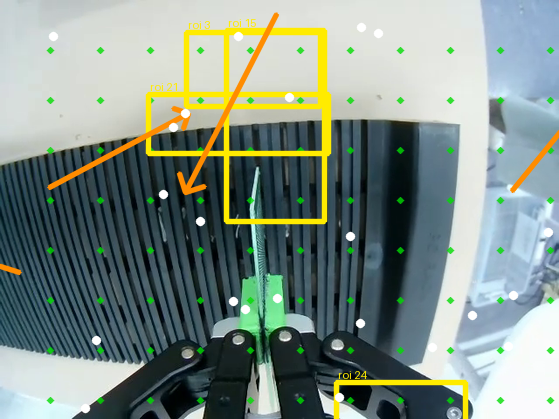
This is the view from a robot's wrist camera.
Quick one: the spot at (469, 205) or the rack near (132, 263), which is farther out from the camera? the spot at (469, 205)
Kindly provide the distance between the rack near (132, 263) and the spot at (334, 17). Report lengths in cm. about 20.8 centimeters
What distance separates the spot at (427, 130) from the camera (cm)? about 15.5 centimeters
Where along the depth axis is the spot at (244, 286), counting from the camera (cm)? about 13.6 centimeters
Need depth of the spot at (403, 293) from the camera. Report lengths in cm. about 19.2 centimeters
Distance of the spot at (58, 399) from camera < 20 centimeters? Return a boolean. false
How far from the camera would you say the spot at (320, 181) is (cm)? about 18.5 centimeters
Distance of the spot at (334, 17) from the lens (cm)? about 17.4 centimeters
